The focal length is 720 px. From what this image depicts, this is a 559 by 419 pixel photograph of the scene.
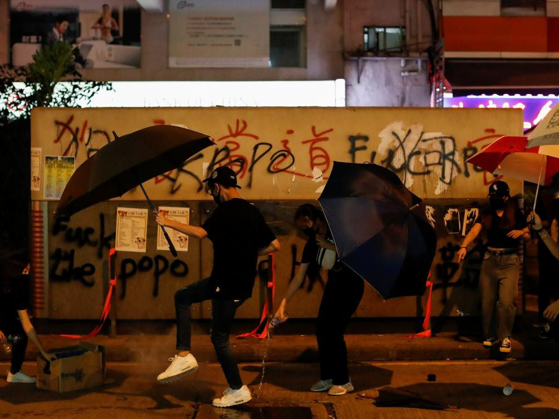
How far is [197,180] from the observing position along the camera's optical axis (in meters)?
8.51

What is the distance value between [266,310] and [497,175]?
9.83ft

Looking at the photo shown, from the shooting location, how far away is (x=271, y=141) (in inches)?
334

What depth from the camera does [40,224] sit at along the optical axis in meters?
8.49

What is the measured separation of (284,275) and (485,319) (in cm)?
232

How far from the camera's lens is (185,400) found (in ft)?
20.4

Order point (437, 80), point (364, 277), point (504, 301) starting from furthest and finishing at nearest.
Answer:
point (437, 80), point (504, 301), point (364, 277)

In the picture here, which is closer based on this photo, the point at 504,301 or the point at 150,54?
the point at 504,301

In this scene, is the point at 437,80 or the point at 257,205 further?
the point at 437,80

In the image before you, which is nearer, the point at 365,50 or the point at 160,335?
the point at 160,335

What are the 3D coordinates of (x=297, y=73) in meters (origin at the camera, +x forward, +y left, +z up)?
(16.81, -0.41, 3.17)

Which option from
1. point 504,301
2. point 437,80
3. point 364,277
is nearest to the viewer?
point 364,277

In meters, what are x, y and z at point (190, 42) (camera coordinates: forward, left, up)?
(16.74, 2.07, 3.87)

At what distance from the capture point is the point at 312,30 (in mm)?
16744

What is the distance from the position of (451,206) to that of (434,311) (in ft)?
4.11

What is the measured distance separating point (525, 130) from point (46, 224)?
35.1 feet

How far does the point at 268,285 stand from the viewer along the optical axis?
8.29 m

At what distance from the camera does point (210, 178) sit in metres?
5.86

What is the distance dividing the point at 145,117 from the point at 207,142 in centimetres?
280

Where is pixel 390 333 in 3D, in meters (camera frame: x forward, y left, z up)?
(8.54, -1.31, -1.47)

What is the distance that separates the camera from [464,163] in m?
8.58

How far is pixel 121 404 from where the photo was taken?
6.13 metres

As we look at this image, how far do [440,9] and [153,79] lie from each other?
266 inches
